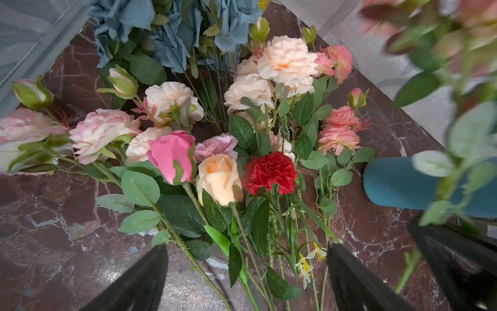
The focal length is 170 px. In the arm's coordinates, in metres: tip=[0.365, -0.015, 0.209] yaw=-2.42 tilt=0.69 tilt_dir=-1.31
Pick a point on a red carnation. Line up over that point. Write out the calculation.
Red carnation: at (270, 170)
Where the gripper would land: (211, 212)
Gap right in the image ≈ 0.064 m
Gap up in the image ≈ 0.048 m
Image right, in the arm's axes = (cos(yaw), sin(yaw)) = (cos(-2.42), sin(-2.42)) = (-0.751, -0.661)
Image up, in the arm's axes = (-sin(yaw), cos(yaw)) = (0.661, -0.751)
Move = gap right × image right + gap up × image up = 0.064 × (-0.751, -0.661) + 0.048 × (0.661, -0.751) = (-0.016, -0.078) m
Goal = tip + move = (0.365, -0.015) + (-0.016, -0.078) = (0.349, -0.093) m
Distance to move = √((-0.016)² + (-0.078)²) = 0.080 m
Lined up to begin with (within 0.02 m)? 0.080 ≥ 0.02, so no
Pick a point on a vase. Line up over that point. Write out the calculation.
Vase: at (396, 186)
Where the gripper would land: (211, 212)
Gap right in the image ≈ 0.343 m
Gap up in the image ≈ 0.026 m
Image right, in the arm's axes = (cos(yaw), sin(yaw)) = (cos(-2.42), sin(-2.42)) = (-0.751, -0.661)
Image up, in the arm's axes = (-sin(yaw), cos(yaw)) = (0.661, -0.751)
Move = gap right × image right + gap up × image up = 0.343 × (-0.751, -0.661) + 0.026 × (0.661, -0.751) = (-0.240, -0.246) m
Goal = tip + move = (0.365, -0.015) + (-0.240, -0.246) = (0.125, -0.261) m
Distance to move = √((-0.240)² + (-0.246)²) = 0.344 m
Lined up to begin with (within 0.02 m)? 0.344 ≥ 0.02, so no
